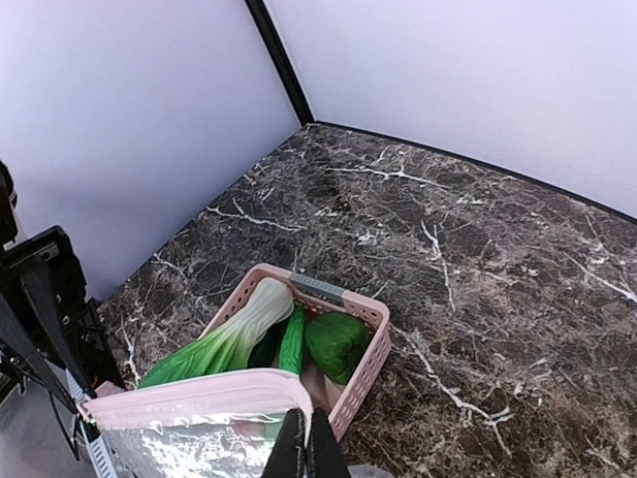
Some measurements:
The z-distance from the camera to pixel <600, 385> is 291 millimeters.
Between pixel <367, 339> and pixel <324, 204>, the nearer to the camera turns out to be pixel <367, 339>.
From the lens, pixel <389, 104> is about 693 millimeters away.
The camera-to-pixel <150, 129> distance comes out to 678 millimeters.
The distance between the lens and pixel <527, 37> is 386 millimeters.
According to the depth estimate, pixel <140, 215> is 730 millimeters from the camera.
